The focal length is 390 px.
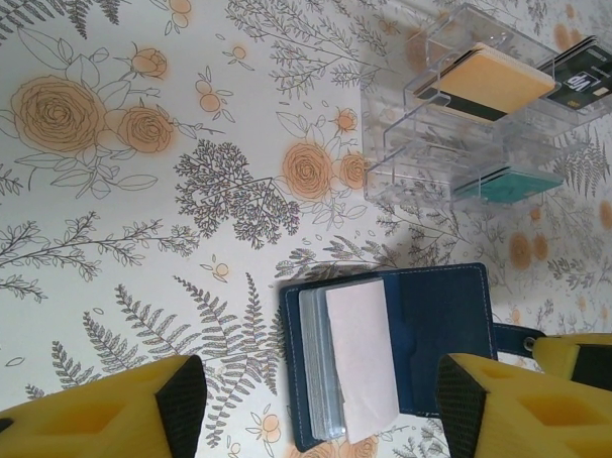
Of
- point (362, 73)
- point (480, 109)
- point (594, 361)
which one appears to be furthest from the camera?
point (362, 73)

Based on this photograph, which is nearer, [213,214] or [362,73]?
[213,214]

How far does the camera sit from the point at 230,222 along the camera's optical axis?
0.793ft

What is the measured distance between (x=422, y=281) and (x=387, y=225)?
0.172ft

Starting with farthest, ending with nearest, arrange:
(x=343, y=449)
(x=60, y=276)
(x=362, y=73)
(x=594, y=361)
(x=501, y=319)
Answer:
(x=501, y=319), (x=362, y=73), (x=343, y=449), (x=594, y=361), (x=60, y=276)

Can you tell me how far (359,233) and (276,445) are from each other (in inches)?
5.95

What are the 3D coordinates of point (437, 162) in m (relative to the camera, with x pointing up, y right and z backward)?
(0.057, 0.114, -0.338)

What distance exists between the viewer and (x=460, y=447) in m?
0.08

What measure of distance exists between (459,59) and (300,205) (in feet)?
0.44

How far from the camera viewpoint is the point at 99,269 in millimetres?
203

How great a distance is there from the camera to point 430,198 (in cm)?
33.5

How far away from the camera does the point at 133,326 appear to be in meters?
0.21

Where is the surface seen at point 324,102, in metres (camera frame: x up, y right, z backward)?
(0.093, 0.014, -0.287)

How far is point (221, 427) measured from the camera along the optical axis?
22.6 centimetres

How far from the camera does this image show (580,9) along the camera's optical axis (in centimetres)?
53.1

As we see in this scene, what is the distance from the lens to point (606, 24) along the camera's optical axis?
0.57 m

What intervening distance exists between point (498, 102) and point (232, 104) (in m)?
0.19

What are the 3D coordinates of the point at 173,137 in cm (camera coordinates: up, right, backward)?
(5.3, -7.7, -22.8)

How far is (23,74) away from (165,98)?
0.07 metres

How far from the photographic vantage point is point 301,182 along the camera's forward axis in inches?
10.64

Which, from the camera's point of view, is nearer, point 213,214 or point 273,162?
point 213,214

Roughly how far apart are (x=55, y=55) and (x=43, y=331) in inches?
5.43

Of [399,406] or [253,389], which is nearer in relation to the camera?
[253,389]
